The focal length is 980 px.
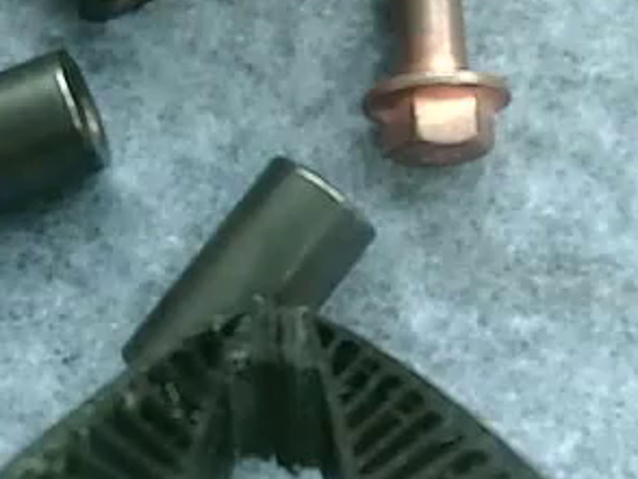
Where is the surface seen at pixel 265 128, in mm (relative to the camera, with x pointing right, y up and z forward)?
(-8, 16, 145)

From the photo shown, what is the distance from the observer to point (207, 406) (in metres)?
0.109

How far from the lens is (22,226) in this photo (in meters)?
0.144

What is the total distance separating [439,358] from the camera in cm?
14.2

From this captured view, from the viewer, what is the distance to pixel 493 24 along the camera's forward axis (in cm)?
14.5

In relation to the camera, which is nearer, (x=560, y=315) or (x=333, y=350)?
(x=333, y=350)

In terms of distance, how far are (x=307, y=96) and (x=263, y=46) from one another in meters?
0.010

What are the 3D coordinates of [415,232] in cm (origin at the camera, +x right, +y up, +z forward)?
(1.4, 0.1, 14.3)

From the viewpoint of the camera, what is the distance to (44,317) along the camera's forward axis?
0.469 ft

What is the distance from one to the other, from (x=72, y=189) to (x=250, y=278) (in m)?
0.033

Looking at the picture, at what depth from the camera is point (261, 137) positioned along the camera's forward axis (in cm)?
14.5

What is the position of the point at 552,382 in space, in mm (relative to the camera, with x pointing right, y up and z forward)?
(33, -20, 141)

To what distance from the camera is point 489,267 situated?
142 mm

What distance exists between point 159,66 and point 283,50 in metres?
0.019

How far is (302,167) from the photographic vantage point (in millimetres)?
131

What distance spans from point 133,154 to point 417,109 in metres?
0.044

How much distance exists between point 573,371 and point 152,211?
6.5cm

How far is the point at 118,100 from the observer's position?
5.72 inches

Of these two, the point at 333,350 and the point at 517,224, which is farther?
the point at 517,224

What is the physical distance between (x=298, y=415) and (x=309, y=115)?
0.163 feet
